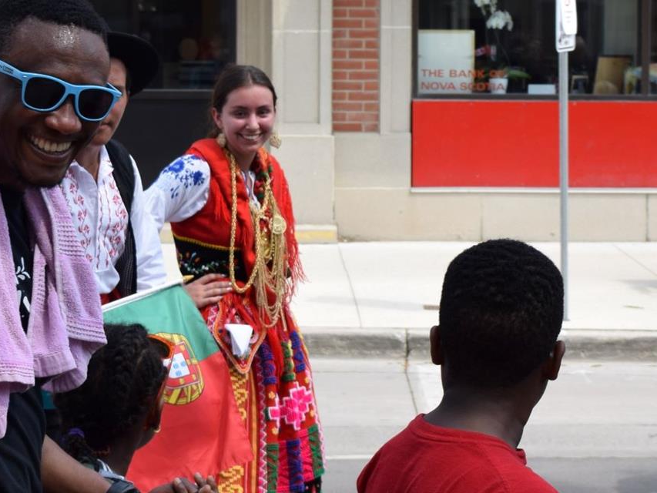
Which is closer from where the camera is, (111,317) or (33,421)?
(33,421)

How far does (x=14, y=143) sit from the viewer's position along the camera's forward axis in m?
2.42

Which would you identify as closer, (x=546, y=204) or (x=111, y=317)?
(x=111, y=317)

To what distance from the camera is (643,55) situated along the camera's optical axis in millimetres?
13615

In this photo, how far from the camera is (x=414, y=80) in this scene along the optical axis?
534 inches

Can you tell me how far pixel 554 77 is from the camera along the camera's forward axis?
13.6m

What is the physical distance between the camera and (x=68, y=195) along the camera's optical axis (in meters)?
3.84

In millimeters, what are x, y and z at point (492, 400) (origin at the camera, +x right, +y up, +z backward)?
(247, -233, -2484)

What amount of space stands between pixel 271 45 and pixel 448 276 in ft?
35.8

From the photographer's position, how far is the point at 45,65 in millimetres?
2410

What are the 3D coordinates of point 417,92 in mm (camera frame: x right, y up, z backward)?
(731, 1274, -13582)

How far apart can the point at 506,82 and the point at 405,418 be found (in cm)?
639

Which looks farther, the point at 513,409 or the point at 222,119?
the point at 222,119

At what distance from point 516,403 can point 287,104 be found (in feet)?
35.4

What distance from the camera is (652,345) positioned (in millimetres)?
9315

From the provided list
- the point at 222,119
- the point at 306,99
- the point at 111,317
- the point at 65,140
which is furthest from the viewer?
the point at 306,99

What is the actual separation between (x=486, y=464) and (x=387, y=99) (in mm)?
11124

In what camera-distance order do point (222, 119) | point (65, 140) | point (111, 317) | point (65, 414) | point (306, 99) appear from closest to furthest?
point (65, 140) → point (65, 414) → point (111, 317) → point (222, 119) → point (306, 99)

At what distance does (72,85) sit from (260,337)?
2739 mm

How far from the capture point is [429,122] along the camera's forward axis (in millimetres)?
13497

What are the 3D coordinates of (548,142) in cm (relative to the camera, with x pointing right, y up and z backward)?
(180, 85, -1351)

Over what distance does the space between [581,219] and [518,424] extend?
36.6 ft

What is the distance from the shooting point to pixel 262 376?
5.08 m
